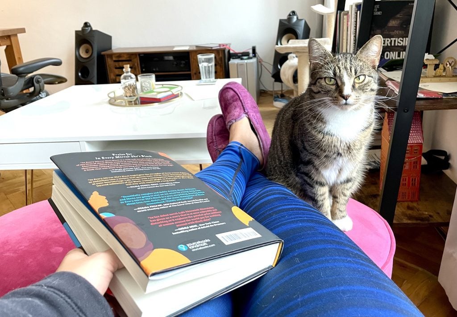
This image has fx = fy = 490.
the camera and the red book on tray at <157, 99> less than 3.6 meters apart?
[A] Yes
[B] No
A
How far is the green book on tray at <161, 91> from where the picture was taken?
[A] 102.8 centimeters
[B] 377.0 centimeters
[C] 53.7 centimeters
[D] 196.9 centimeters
D
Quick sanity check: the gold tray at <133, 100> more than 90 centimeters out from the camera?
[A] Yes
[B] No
A
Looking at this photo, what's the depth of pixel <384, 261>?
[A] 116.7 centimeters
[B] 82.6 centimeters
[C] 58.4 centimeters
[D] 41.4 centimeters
A
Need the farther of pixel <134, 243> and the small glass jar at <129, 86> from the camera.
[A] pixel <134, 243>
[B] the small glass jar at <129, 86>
B
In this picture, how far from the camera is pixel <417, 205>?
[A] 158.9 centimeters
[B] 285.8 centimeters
A
